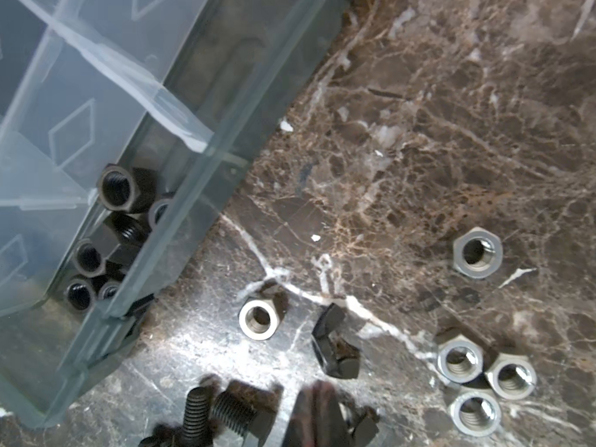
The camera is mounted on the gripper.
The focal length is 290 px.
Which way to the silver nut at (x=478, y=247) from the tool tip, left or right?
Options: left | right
right
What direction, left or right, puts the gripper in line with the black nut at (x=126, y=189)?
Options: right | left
left
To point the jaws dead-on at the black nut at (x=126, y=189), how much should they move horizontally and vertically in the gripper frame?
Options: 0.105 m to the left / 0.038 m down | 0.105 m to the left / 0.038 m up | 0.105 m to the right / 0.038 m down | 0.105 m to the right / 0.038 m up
0.105 m to the left / 0.038 m up
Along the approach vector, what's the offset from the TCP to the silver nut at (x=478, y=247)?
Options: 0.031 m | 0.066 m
0.066 m
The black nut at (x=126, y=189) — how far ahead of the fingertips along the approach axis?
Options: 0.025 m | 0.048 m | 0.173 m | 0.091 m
0.091 m
